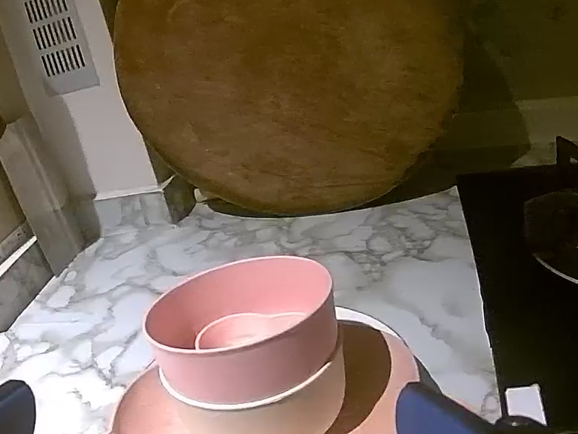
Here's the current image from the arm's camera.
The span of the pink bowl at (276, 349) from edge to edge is 99 millimetres.
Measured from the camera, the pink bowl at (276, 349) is 281 millimetres away.
